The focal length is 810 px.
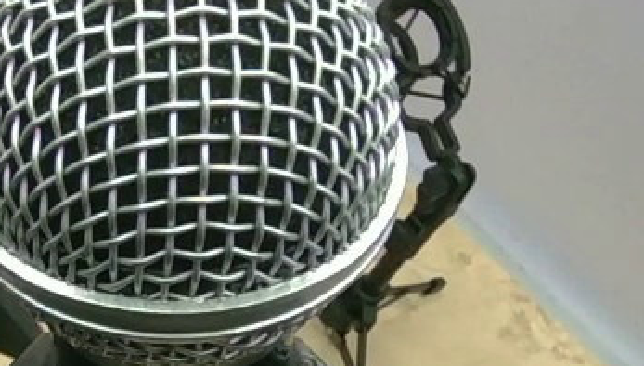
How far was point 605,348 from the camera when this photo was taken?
2.323 feet

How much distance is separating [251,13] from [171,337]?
35 mm

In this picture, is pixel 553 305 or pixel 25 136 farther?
pixel 553 305

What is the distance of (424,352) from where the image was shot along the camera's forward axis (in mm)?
630

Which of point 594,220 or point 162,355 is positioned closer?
point 162,355

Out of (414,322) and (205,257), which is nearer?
(205,257)

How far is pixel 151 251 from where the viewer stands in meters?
0.08

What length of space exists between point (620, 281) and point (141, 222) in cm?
66.6

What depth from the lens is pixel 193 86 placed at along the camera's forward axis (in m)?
0.08

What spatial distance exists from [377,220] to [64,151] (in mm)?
36

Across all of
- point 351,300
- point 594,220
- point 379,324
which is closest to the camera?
point 351,300

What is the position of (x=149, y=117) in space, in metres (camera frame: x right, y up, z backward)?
(-0.018, 0.007, -0.081)

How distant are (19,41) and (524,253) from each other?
684 mm

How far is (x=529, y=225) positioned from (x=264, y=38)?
66.9 cm

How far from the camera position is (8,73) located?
0.276 feet

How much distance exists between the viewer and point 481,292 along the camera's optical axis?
0.69 metres

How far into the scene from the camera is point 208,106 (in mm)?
82

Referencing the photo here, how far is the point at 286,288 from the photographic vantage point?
8.7 cm

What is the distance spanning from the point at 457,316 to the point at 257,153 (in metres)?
0.60

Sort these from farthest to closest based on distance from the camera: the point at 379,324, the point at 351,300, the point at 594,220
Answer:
the point at 594,220, the point at 379,324, the point at 351,300

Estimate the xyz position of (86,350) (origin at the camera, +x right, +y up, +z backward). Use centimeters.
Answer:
(-3.0, -2.1, -9.8)

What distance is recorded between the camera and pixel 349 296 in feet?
1.82

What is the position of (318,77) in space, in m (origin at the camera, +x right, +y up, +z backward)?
(-0.001, 0.011, -0.088)
